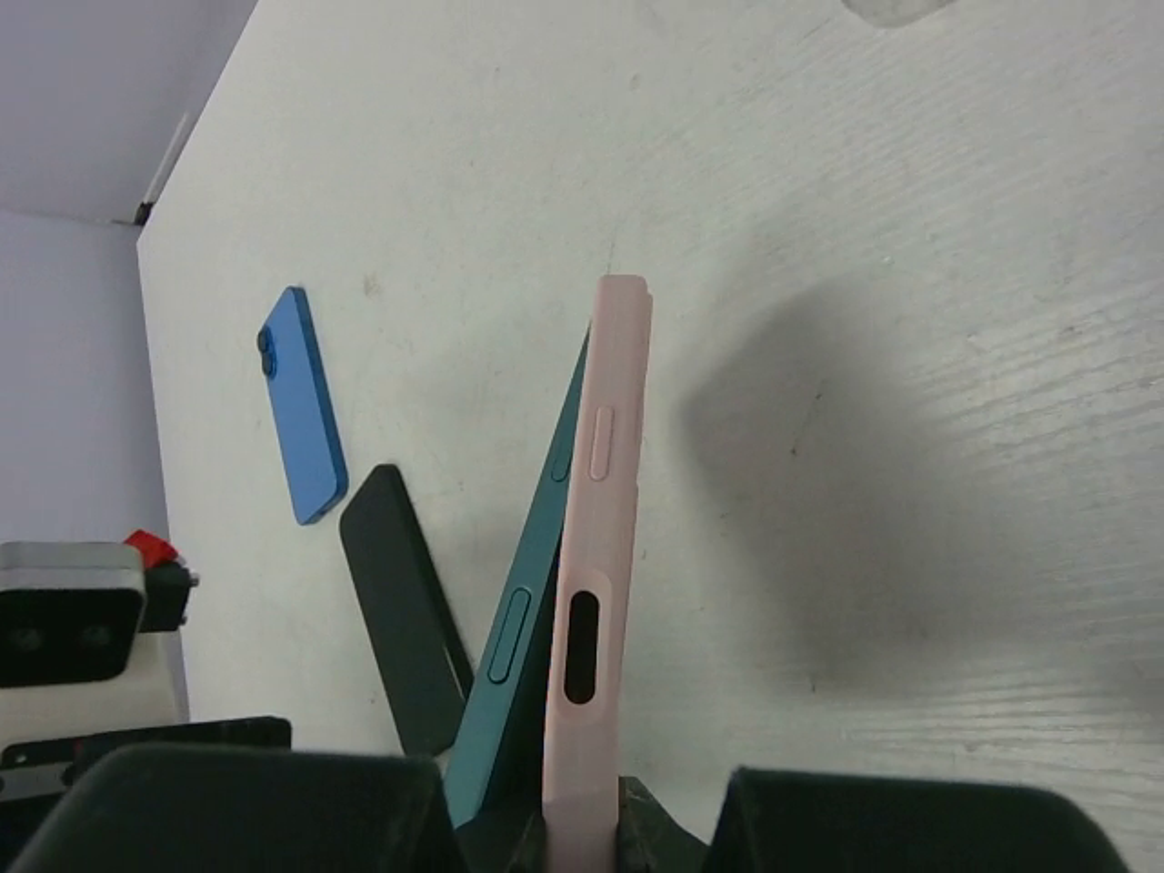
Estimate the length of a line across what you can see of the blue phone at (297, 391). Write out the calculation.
Real size ~ 13.4 cm
Edge pixels: (278, 301), (324, 512)
Apparent size = sqrt((324 - 278)**2 + (512 - 301)**2) = 216 px
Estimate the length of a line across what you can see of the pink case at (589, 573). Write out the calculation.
Real size ~ 1.1 cm
Edge pixels: (559, 572), (629, 576)
Apparent size = sqrt((629 - 559)**2 + (576 - 572)**2) = 70 px
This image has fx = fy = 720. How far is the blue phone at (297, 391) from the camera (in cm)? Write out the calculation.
Distance from the camera = focal length * real size / apparent size = 720 * 13.4 / 216 = 44.7 cm
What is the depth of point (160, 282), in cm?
65.7
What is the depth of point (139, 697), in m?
0.227
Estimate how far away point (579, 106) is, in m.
0.238
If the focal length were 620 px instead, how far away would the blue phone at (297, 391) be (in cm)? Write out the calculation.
Distance from the camera = focal length * real size / apparent size = 620 * 13.4 / 216 = 38.5 cm
